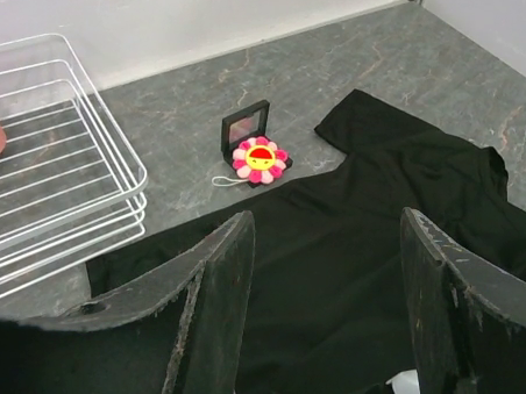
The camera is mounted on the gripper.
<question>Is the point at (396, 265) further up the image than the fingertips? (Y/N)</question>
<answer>N.</answer>
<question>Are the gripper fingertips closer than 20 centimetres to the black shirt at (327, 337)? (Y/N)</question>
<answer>N.</answer>
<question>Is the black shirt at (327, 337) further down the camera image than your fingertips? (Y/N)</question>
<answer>Y.</answer>
